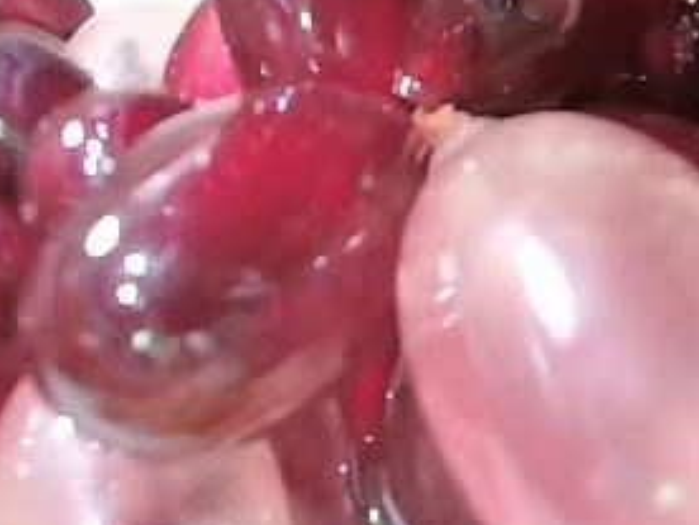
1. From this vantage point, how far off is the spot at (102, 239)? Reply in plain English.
The distance between the camera and the spot at (102, 239) comes out to 7.2 cm.
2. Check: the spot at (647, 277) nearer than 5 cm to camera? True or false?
False.
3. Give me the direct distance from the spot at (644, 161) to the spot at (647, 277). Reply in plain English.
The direct distance between the spot at (644, 161) and the spot at (647, 277) works out to 1.1 cm.
